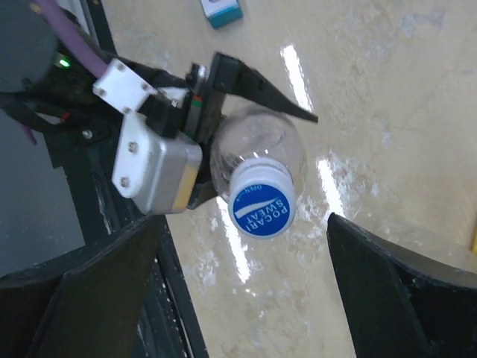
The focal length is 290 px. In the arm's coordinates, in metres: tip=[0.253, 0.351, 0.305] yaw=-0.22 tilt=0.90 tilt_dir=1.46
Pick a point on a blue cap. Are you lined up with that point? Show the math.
Blue cap: pixel (261, 209)
Where the gripper would land if lowered vertically: (241, 218)
Error right in the image: about 0.012 m
Error up in the image: about 0.007 m
Image right, in the arm's axes = (cos(yaw), sin(yaw)) = (cos(-0.22), sin(-0.22)) = (0.976, -0.218)
Image up, in the arm's axes = (-sin(yaw), cos(yaw)) = (0.218, 0.976)
Move = error right * image right + error up * image up = 0.012 * (0.976, -0.218) + 0.007 * (0.218, 0.976) = (0.013, 0.004) m
Target = tip + move = (0.253, 0.351) + (0.013, 0.004) = (0.266, 0.355) m
Distance to move = sqrt(0.013^2 + 0.004^2) = 0.014 m
Lined up (within 0.02 m)? 0.014 < 0.02, so yes
